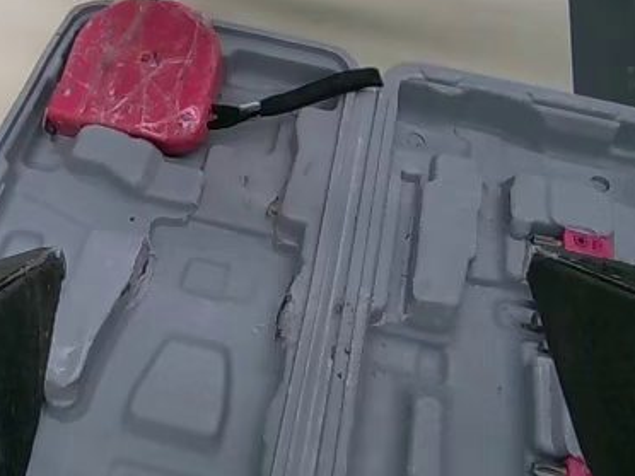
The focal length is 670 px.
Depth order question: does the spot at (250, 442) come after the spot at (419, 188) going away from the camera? Nope
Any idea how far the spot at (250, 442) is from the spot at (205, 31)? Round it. About 6 inches apart.
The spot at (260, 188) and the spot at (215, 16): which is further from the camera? I think the spot at (215, 16).
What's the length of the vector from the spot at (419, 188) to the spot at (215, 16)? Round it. Around 5 inches, point to point.
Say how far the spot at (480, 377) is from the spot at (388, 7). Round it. ~7 inches
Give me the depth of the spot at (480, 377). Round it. The spot at (480, 377) sits about 8 inches away.
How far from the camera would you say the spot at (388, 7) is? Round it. The depth is 12 inches.
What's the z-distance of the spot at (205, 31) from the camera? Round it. Somewhere near 10 inches.
